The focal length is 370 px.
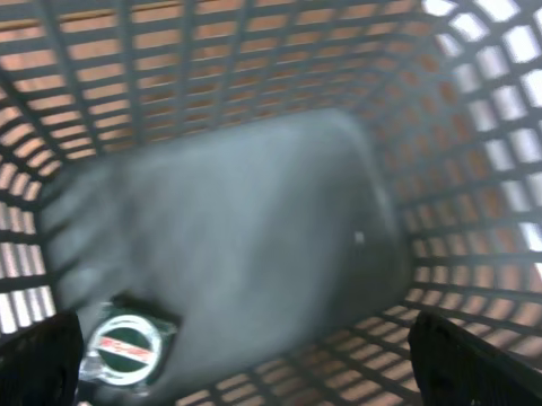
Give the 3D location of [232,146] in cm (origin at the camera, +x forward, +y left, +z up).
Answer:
(38.2, 4.1, 6.0)

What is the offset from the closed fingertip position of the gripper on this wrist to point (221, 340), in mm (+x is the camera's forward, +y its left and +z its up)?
(248, 38, -95)

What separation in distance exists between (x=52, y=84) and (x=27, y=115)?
36 mm

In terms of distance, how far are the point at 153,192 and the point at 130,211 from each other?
28 millimetres

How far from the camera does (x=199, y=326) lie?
0.339m

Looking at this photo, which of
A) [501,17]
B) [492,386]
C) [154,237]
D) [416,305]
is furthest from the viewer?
[416,305]

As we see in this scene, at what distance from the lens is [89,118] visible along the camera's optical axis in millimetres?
266

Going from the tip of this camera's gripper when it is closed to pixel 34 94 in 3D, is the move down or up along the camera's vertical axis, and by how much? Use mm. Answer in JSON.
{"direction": "up", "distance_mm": 102}

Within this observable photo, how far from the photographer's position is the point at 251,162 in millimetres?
386

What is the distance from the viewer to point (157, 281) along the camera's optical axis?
33.7 centimetres

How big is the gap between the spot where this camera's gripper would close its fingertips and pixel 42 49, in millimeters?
187

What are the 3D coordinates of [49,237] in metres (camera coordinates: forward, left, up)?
(0.315, 0.201, -0.031)

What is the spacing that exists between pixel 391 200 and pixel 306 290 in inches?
5.57

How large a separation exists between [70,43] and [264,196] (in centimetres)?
23.4

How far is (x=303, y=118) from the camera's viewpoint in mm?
408

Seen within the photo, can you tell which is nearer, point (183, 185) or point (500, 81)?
point (500, 81)

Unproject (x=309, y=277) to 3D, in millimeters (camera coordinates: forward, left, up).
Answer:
(381, -39, -77)

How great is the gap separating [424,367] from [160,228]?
29.7 cm

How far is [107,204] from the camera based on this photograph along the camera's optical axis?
338 millimetres

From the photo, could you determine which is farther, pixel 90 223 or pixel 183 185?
pixel 183 185

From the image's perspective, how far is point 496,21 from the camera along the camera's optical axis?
0.277m

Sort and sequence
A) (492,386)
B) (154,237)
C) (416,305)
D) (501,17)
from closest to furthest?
1. (492,386)
2. (501,17)
3. (154,237)
4. (416,305)

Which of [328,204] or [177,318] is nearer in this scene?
[177,318]

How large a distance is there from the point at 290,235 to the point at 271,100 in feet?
0.448

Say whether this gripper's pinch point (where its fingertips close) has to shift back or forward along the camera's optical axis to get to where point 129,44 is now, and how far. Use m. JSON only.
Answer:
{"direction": "forward", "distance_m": 0.113}

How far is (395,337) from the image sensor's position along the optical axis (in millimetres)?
328

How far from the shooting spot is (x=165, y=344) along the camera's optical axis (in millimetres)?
307
